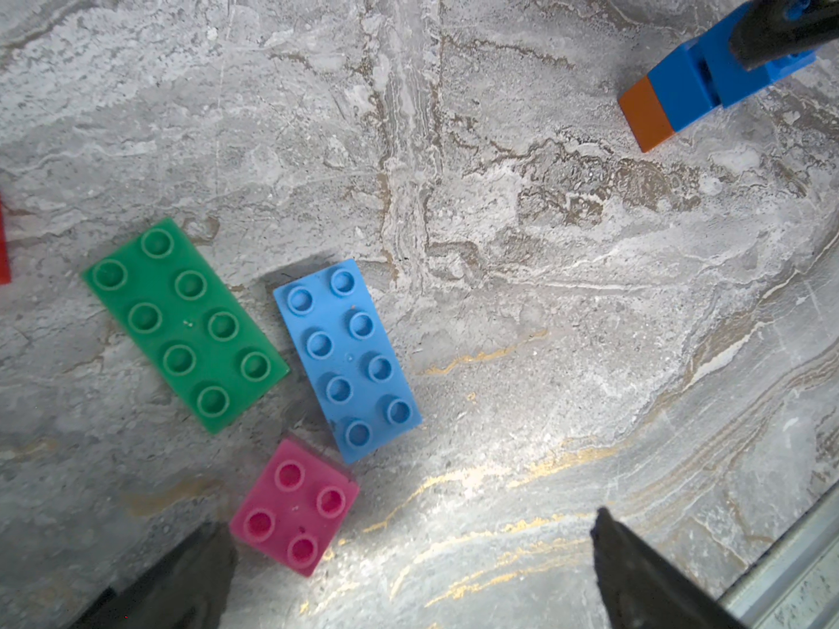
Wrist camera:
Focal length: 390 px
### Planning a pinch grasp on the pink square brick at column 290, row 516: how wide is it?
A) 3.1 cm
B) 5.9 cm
A) 3.1 cm

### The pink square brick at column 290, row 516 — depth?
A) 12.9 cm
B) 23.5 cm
A) 12.9 cm

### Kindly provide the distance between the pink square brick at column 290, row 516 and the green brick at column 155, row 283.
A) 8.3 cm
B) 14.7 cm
A) 8.3 cm

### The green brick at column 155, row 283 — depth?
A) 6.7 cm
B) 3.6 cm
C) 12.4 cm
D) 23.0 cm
C) 12.4 cm

